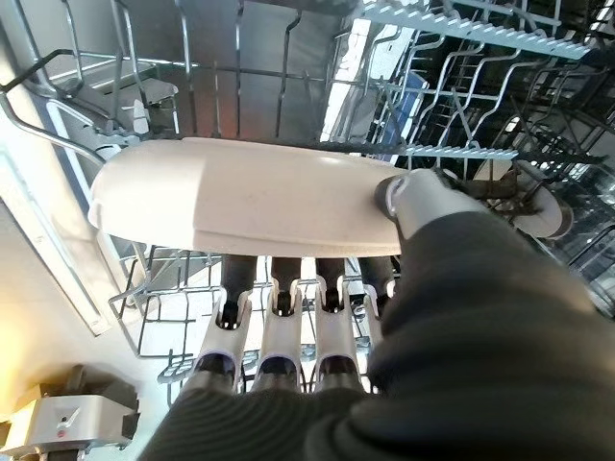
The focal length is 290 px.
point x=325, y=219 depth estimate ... 0.101 m.
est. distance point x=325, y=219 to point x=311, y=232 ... 0.007 m.
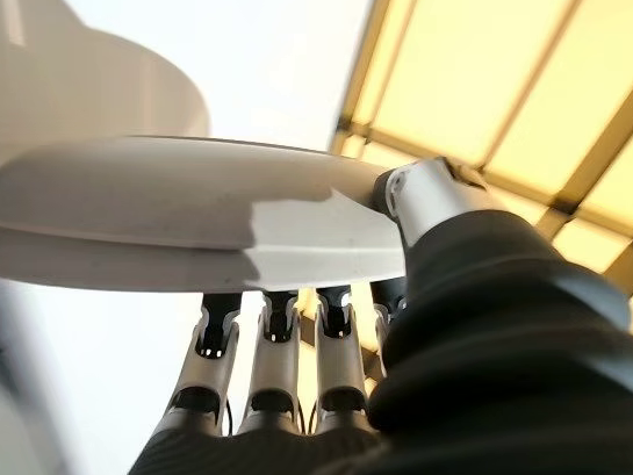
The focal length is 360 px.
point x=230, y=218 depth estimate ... 0.106 m.
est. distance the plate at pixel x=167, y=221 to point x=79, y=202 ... 0.027 m.
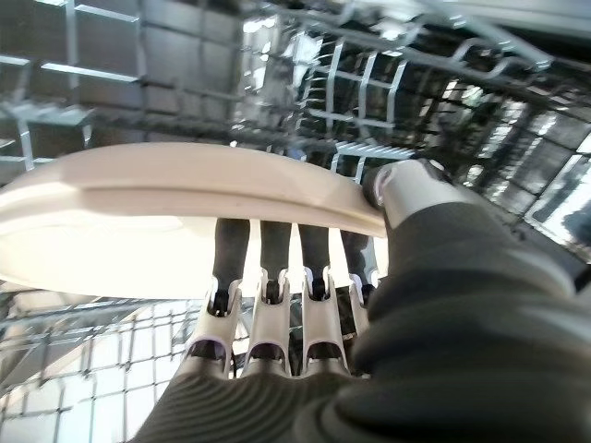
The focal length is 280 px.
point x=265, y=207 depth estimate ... 0.099 m.
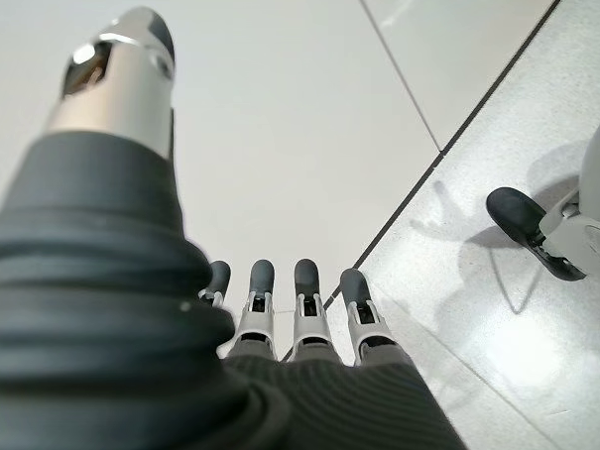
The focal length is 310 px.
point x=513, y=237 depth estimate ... 0.620 m.
